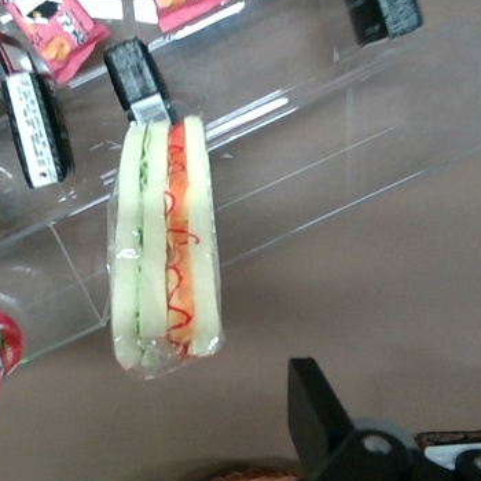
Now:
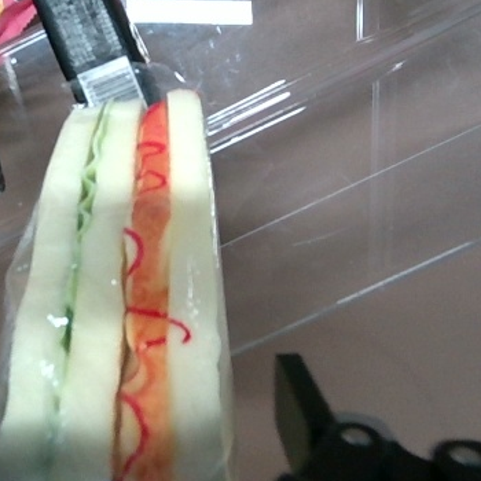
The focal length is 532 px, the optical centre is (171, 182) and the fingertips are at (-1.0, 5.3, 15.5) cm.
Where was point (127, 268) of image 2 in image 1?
[167, 210]
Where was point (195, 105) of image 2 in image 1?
[200, 124]
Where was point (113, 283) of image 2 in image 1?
[161, 217]
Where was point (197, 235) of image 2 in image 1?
[201, 196]
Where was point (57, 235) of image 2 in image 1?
[130, 194]
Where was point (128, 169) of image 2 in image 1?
[164, 161]
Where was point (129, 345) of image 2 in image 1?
[170, 246]
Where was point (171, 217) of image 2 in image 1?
[188, 186]
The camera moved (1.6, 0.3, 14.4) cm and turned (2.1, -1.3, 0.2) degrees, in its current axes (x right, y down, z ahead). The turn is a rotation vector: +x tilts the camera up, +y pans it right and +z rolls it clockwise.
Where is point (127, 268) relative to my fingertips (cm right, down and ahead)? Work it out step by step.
Same point in image 1: (167, 210)
Lens distortion: small
Corrected for the turn = (167, 210) rotated by (-2.1, 1.3, -0.2) degrees = (179, 230)
Disparity in x = 179 − 127 = 52 px
Pixels from centre = 179 − 171 = 8 px
Depth = (focal length × move right − pixels from centre × move ahead) ÷ disparity = (532 × 1.6 − 8 × 14.4) ÷ 52 = (851.2 − 115.2) ÷ 52 = 736 ÷ 52 = 14.2 cm
Right of the camera = (x − centre x) × depth ÷ focal length = (127 − 171) × 14.2 ÷ 532 = -1.2 cm
Down from the camera = (y − centre y) × depth ÷ focal length = (268 − 182) × 14.2 ÷ 532 = 2.3 cm
From the fingertips = (right, down, depth) − fingertips = (-1.2, 2.3, 14.2) − (-1.0, 5.3, 15.5) = (-0.2, -3.0, -1.3) cm
Between the fingers? no
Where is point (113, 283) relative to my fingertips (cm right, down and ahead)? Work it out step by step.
Same point in image 1: (161, 217)
Lens distortion: small
Corrected for the turn = (161, 217) rotated by (-2.1, 1.3, -0.2) degrees = (173, 237)
Disparity in x = 173 − 113 = 60 px
Pixels from centre = 173 − 171 = 2 px
Depth = (focal length × move right − pixels from centre × move ahead) ÷ disparity = (532 × 1.6 − 2 × 14.4) ÷ 60 = (851.2 − 28.8) ÷ 60 = 822.4 ÷ 60 = 13.7 cm
Right of the camera = (x − centre x) × depth ÷ focal length = (113 − 171) × 13.7 ÷ 532 = -1.5 cm
Down from the camera = (y − centre y) × depth ÷ focal length = (283 − 182) × 13.7 ÷ 532 = 2.6 cm
From the fingertips = (right, down, depth) − fingertips = (-1.5, 2.6, 13.7) − (-1.0, 5.3, 15.5) = (-0.5, -2.7, -1.8) cm
Between the fingers? no
